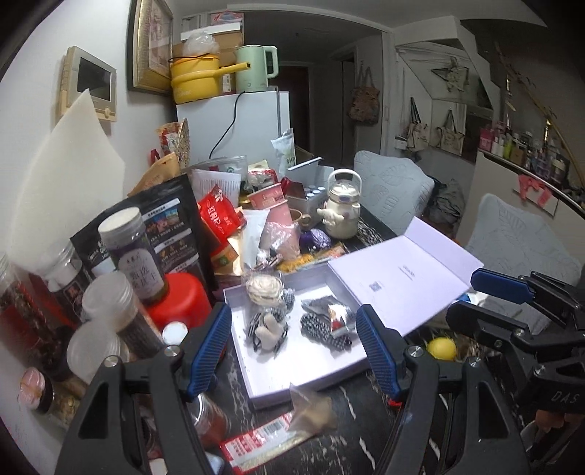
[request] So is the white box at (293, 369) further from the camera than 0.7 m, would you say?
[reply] no
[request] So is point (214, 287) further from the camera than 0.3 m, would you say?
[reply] yes
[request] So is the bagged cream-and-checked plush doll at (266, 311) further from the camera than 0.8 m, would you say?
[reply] no
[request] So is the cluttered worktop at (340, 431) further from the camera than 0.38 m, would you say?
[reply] no
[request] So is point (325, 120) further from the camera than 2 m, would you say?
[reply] yes
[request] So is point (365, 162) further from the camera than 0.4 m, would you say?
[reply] yes
